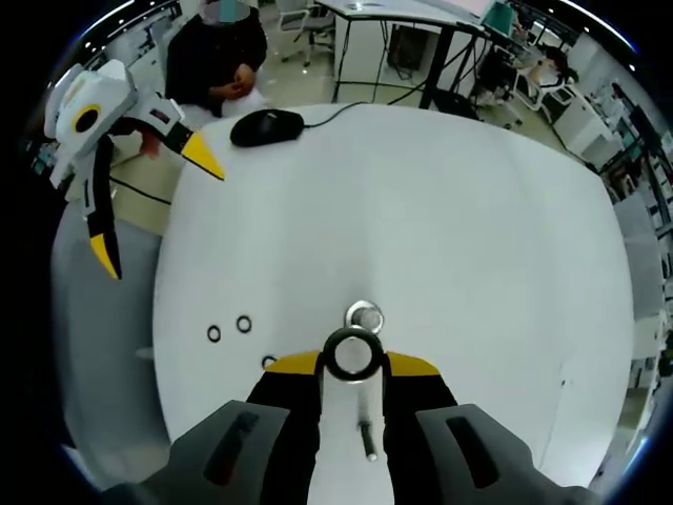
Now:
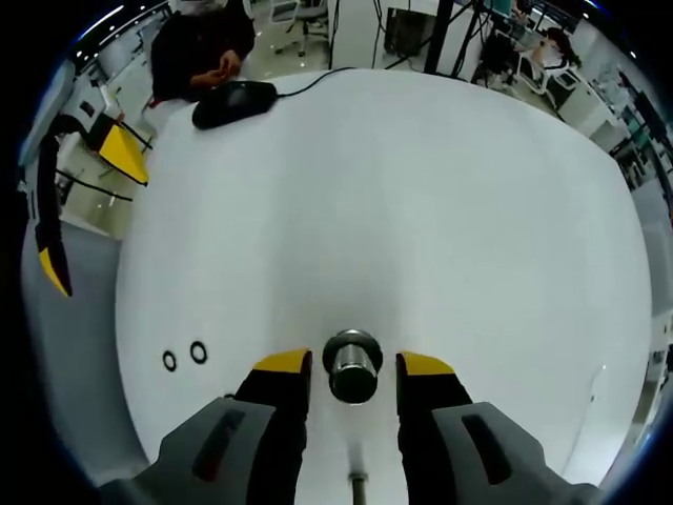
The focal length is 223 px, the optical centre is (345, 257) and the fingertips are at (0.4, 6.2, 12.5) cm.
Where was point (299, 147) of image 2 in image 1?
[324, 175]
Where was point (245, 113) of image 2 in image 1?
[277, 138]
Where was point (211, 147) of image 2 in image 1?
[247, 165]
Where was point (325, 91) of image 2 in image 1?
[344, 124]
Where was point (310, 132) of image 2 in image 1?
[333, 162]
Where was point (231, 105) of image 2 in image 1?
[264, 131]
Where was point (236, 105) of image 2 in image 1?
[268, 131]
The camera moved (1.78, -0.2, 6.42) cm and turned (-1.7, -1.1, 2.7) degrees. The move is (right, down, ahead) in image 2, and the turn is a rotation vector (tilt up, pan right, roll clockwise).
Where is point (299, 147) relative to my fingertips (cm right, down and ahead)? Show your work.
In image 1: (324, 175)
Lens distortion: too large to triangulate
Depth: about 18.3 cm
Right of the camera: about -4.2 cm
Down from the camera: about -10.0 cm
Offset = (right, down, depth) - fingertips = (-4.2, -10.0, 18.3) - (0.4, 6.2, 12.5) = (-4.6, -16.2, 5.8) cm
Would closing now pinch that exact spot? no
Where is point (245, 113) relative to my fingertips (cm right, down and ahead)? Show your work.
In image 1: (277, 138)
Lens distortion: too large to triangulate
Depth: about 19.1 cm
Right of the camera: about -11.0 cm
Down from the camera: about -15.9 cm
Offset = (right, down, depth) - fingertips = (-11.0, -15.9, 19.1) - (0.4, 6.2, 12.5) = (-11.4, -22.1, 6.6) cm
Would closing now pinch that exact spot? no
